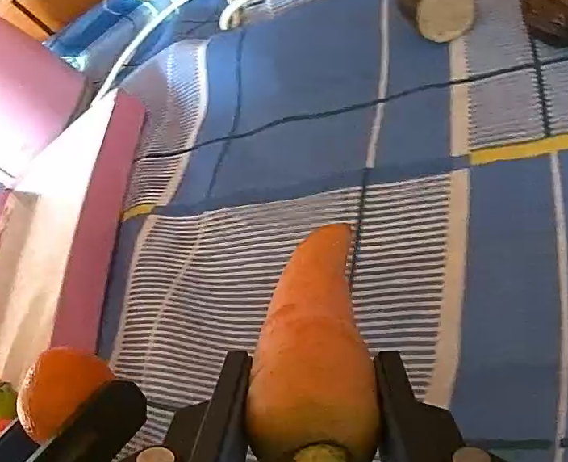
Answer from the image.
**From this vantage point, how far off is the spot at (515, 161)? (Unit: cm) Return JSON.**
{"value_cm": 16.8}

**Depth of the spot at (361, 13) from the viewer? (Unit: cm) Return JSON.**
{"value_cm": 26.4}

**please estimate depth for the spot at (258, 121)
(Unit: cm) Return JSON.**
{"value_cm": 27.2}

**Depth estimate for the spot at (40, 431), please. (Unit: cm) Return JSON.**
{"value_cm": 14.1}

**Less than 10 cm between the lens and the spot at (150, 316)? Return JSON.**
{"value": false}

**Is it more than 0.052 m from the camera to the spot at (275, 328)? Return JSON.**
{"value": true}

